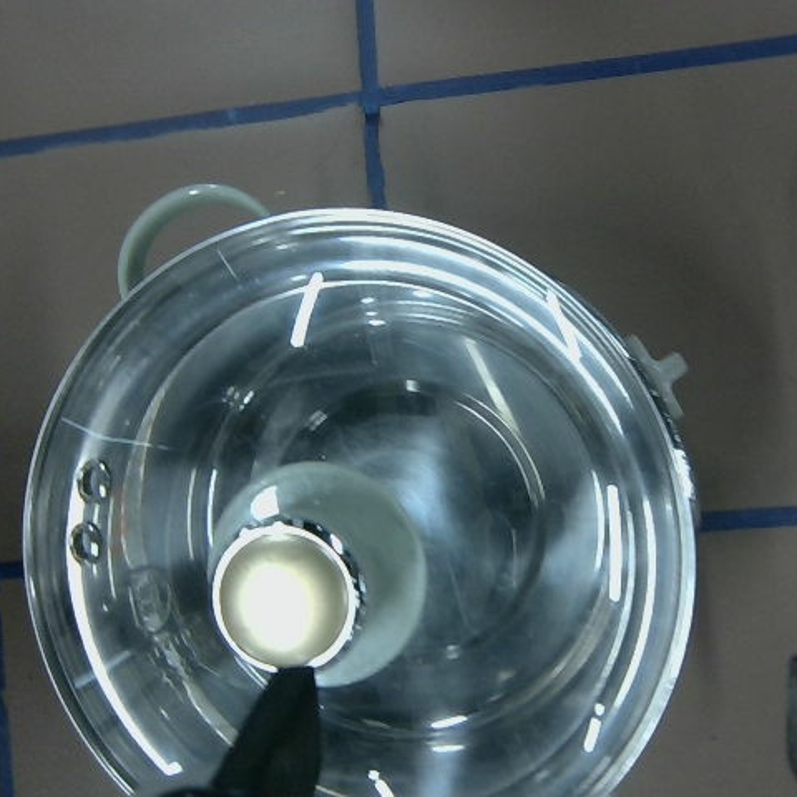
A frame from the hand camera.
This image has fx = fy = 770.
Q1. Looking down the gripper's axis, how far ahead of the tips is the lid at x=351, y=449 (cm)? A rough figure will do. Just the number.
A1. 20

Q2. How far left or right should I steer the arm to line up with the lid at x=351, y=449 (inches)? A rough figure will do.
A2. left by 3

